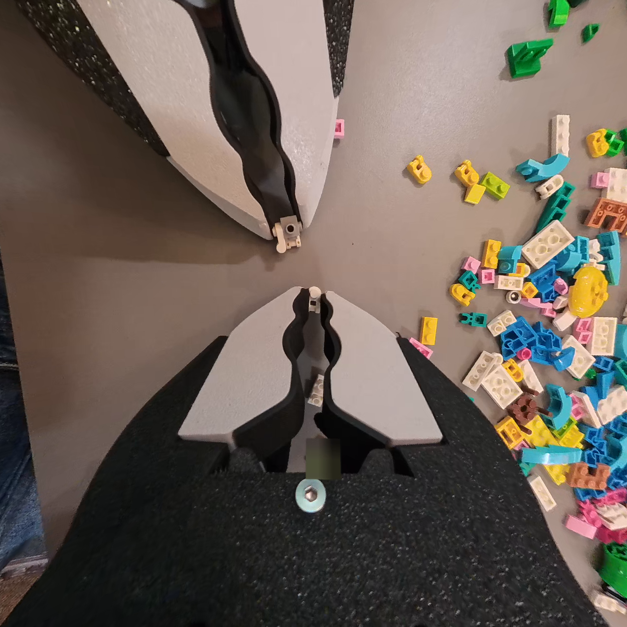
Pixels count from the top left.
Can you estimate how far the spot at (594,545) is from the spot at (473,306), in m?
Roughly 0.189 meters in a straight line.
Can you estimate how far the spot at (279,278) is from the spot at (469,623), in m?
Roughly 0.131 meters in a straight line.
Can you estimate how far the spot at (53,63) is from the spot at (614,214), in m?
Roughly 0.312 meters in a straight line.
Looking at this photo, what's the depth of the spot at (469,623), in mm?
Roughly 36 millimeters.
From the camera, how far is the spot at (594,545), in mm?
Around 179 millimeters.
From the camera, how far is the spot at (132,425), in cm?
The camera is 6.5 centimeters from the spot at (132,425).
